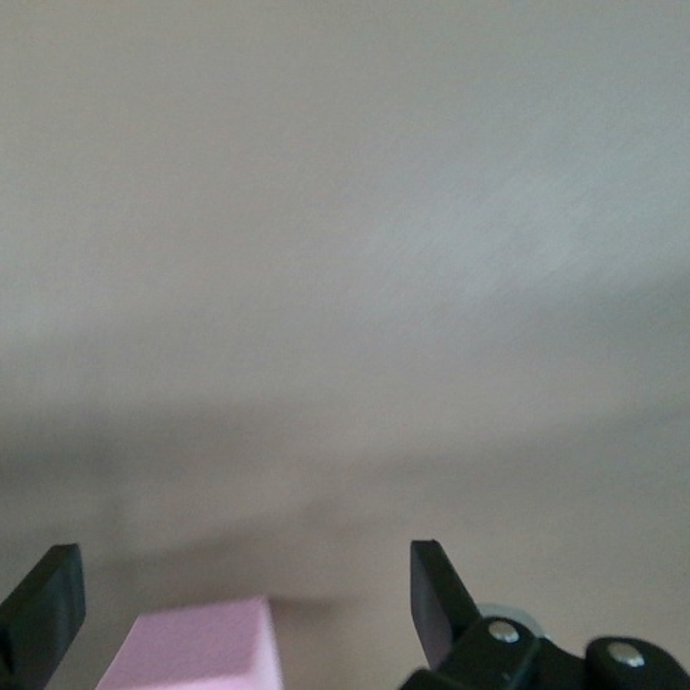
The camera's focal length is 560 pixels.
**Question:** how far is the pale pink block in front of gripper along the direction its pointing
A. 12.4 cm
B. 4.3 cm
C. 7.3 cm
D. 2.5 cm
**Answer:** B

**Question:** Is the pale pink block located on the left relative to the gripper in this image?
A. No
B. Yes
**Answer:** B

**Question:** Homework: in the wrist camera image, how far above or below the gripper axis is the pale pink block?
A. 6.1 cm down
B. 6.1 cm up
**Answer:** A

